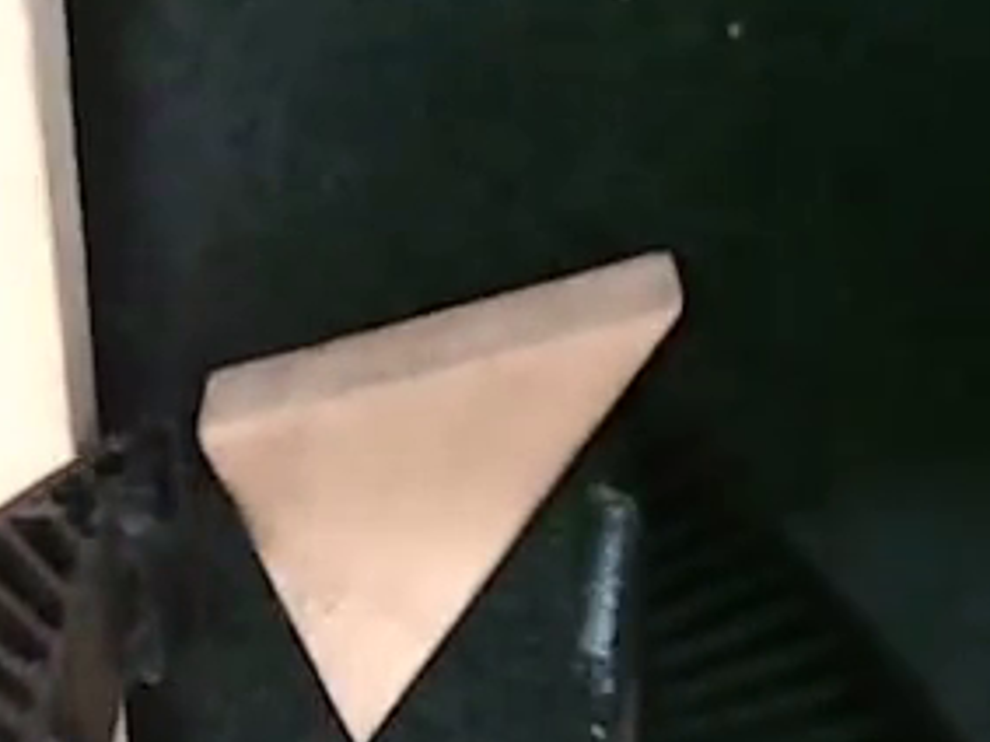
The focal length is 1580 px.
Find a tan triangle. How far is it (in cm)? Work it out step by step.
Position in the image: (421, 449)
Endpoints: (304, 348), (533, 515)
Size in pixels = sqrt((533 - 304)^2 + (515 - 348)^2) = 283 px
Real size: about 2.1 cm
Distance from the camera = focal length * real size / size in pixels = 1580 * 2.1 / 283 = 11.7 cm
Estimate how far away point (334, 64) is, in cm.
10.9
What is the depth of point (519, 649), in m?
0.134
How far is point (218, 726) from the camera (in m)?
0.140
